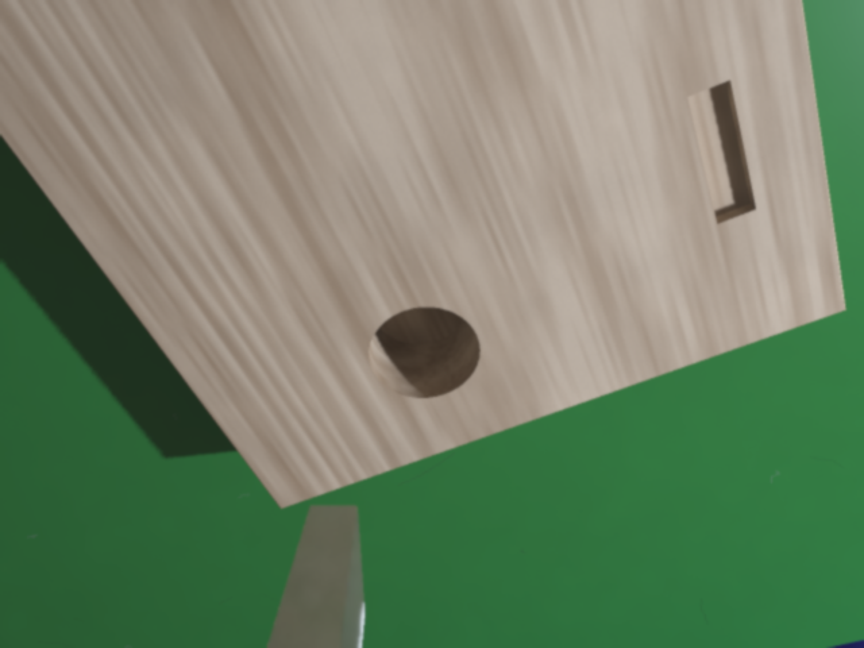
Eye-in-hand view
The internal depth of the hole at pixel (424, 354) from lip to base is 3 cm.
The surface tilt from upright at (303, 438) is 90°.
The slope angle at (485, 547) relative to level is 0°.
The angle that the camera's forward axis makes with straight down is 33°.
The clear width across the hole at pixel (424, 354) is 4 cm.
